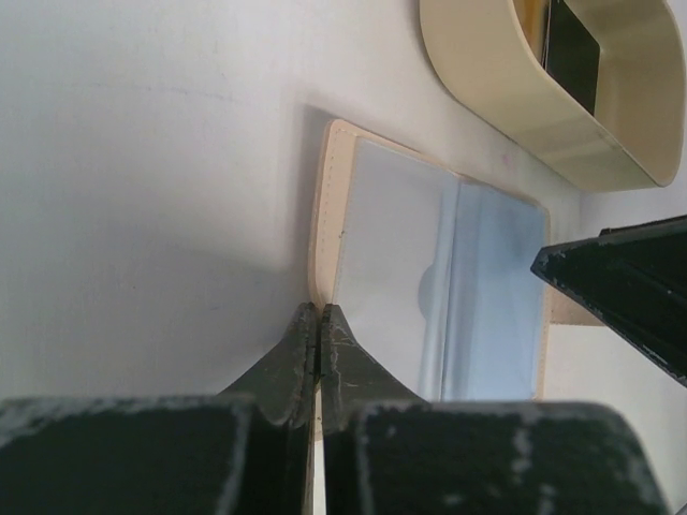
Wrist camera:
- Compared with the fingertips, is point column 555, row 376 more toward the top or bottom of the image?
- bottom
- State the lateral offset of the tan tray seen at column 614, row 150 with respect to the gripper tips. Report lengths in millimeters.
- 133 mm right
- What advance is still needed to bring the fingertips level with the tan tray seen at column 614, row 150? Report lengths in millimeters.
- 87 mm
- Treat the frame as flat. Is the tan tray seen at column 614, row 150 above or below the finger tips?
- above
